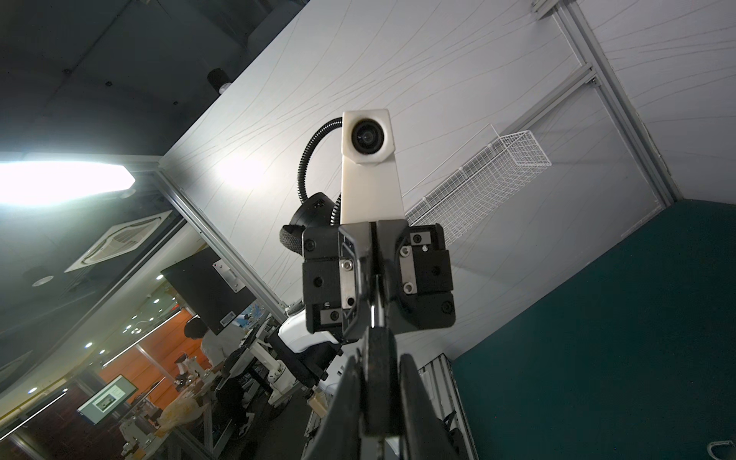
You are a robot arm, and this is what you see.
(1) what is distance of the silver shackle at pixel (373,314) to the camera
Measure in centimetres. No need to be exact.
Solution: 10 cm.
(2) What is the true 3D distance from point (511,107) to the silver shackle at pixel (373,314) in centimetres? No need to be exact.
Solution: 72 cm.
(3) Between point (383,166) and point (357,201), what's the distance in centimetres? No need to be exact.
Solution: 3 cm.
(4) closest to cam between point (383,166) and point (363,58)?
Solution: Point (383,166).
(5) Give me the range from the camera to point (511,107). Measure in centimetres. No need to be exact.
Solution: 66 cm.
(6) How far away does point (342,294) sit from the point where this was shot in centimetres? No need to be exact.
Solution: 16 cm.
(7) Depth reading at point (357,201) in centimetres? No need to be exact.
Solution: 19 cm.
